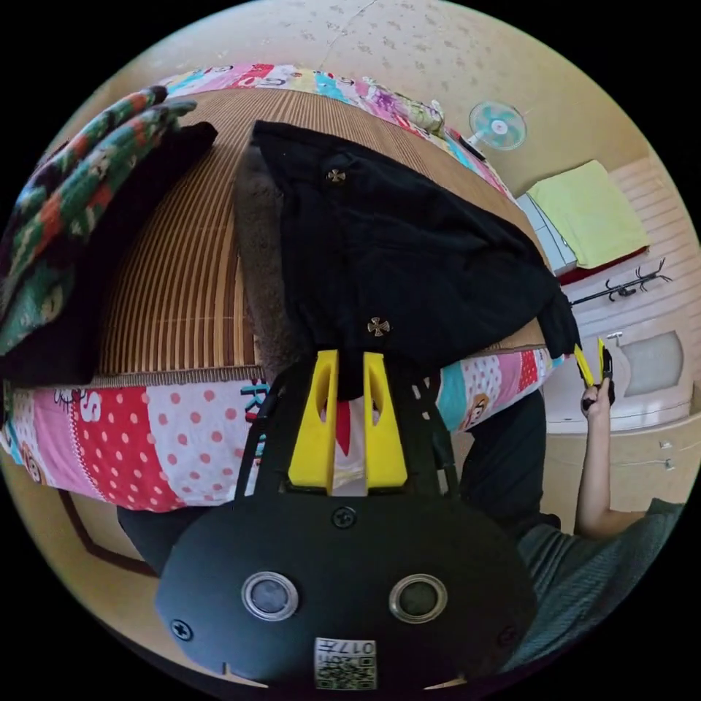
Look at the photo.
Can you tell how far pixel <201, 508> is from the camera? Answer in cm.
approximately 15.5 centimetres
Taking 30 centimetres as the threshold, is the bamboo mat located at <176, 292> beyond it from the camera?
no
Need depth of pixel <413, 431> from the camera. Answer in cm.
approximately 7.7 centimetres
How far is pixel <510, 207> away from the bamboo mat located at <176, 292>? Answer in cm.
approximately 133.9 centimetres
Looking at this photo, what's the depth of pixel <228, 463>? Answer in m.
approximately 0.152 metres
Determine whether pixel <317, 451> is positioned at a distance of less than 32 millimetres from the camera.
no
